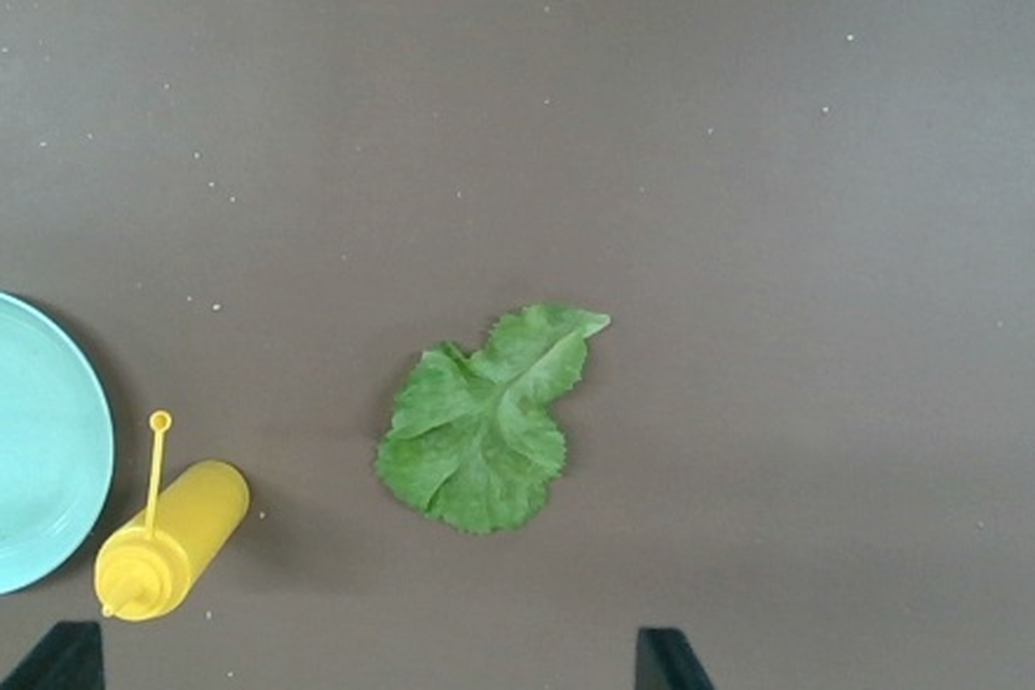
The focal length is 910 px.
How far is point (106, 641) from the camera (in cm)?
59.4
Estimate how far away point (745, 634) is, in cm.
58.9
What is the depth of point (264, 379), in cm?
57.9
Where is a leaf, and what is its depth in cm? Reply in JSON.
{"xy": [484, 418], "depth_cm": 57.1}
